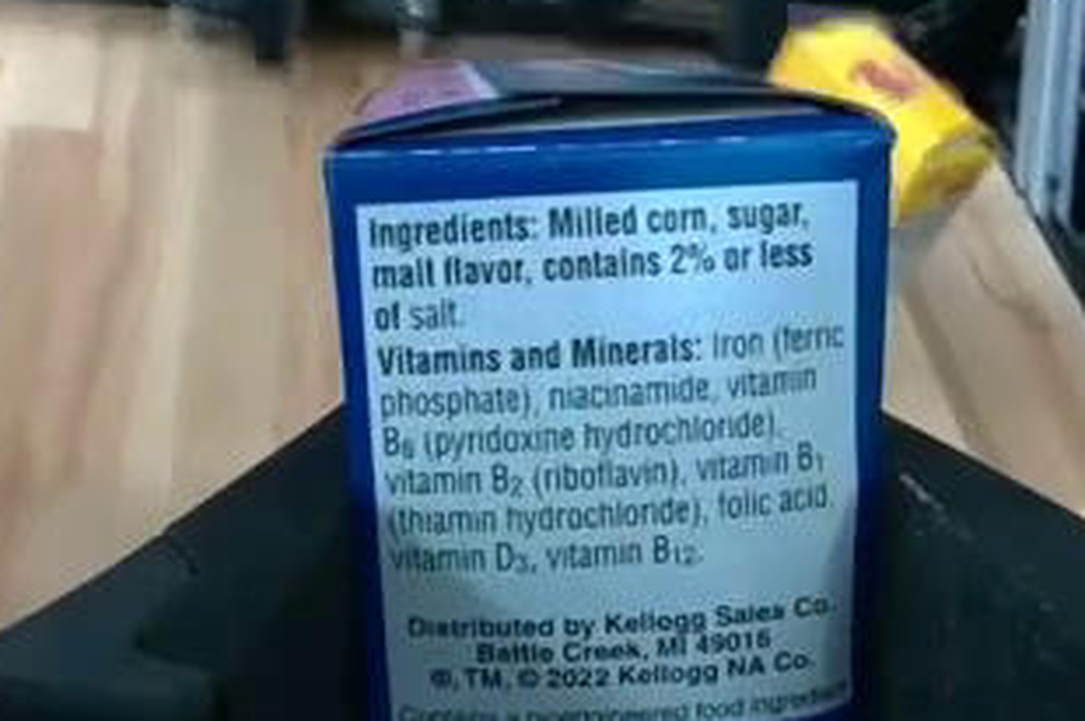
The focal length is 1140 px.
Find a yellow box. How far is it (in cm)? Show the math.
Position in the image: (845, 61)
Endpoints: (828, 21), (950, 213)
Apparent size = √((950 − 828)² + (213 − 21)²) = 227 px
Physical size ≈ 8.2 cm
Distance = focal length × physical size ÷ apparent size = 1140 × 8.2 ÷ 227 = 41.2 cm
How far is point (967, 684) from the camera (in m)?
0.074
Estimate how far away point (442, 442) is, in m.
0.083
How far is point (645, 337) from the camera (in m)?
0.083
